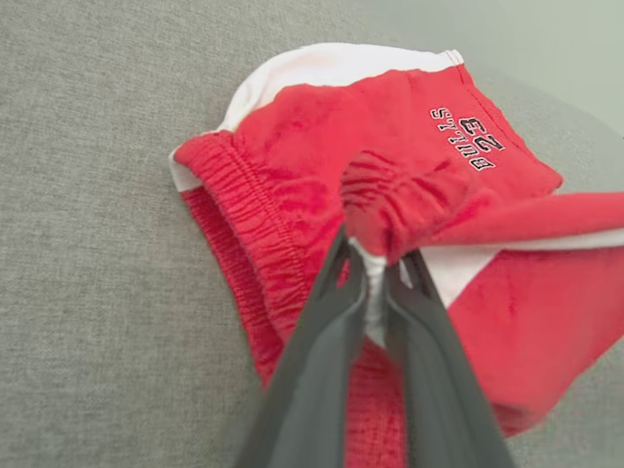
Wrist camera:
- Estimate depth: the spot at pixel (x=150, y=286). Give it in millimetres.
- Approximately 162 mm.
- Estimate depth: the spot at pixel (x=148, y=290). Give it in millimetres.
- Approximately 161 mm.
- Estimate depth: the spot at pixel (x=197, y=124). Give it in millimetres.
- Approximately 204 mm.
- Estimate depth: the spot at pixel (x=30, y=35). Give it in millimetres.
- Approximately 187 mm.
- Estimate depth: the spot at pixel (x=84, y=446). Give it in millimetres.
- Approximately 136 mm.
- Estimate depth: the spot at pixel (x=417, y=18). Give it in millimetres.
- Approximately 683 mm.
